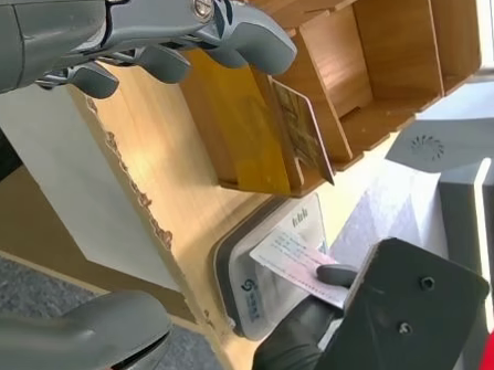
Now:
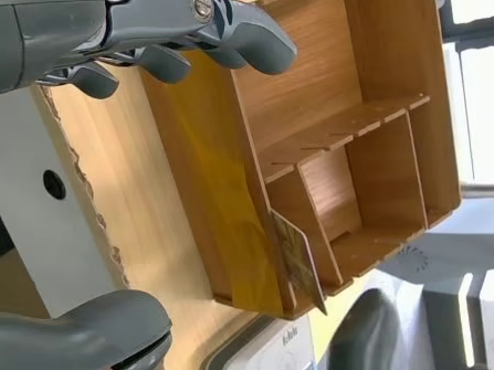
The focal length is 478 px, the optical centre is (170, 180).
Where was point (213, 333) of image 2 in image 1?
[221, 219]
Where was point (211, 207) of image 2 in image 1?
[209, 84]
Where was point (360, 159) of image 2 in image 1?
[371, 26]
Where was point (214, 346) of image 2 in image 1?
[223, 231]
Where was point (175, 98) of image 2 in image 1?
out of view
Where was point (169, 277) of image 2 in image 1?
[171, 163]
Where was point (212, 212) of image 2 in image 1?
[211, 91]
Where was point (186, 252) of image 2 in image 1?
[187, 136]
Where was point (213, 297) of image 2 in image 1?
[219, 182]
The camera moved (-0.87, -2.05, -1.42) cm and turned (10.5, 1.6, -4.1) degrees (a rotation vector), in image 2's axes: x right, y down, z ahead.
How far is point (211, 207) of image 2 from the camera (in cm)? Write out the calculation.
Same point in image 1: (209, 84)
Lens distortion: small
Corrected for the turn = (209, 84) rotated by (-10.5, -1.6, 4.1) degrees = (198, 175)
Shift in y = 175 - 207 = -32 px
Pixels from centre = 175 - 180 = -5 px
Depth = (focal length * move down - pixels from centre * move ahead) / shift = (478 * (-2.05) - (-5) * (-1.42)) / (-32) = (-979.9 - 7.1) / (-32) = -987 / (-32) = 30.8 cm
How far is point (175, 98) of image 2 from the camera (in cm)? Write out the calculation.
Same point in image 1: out of view, so can't triangulate
Estimated depth ~ 29.2 cm
